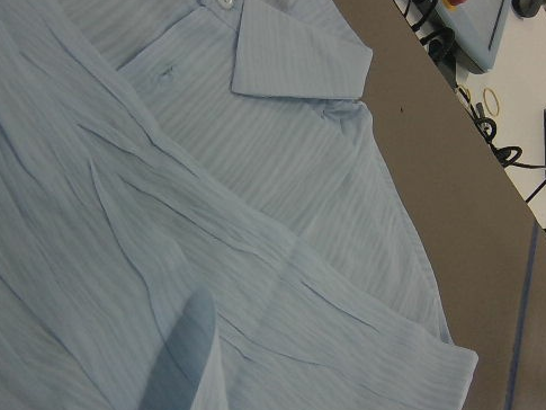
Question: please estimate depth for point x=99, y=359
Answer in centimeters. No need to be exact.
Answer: It's 19 cm away.

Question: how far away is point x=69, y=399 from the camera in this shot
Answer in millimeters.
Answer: Its depth is about 181 mm.

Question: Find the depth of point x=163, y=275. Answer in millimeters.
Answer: Close to 220 mm.

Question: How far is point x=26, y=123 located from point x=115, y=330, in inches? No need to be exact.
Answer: About 3 in, straight-line.

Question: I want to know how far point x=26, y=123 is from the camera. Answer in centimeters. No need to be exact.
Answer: Point x=26, y=123 sits about 19 cm away.

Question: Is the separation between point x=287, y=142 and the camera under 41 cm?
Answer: Yes

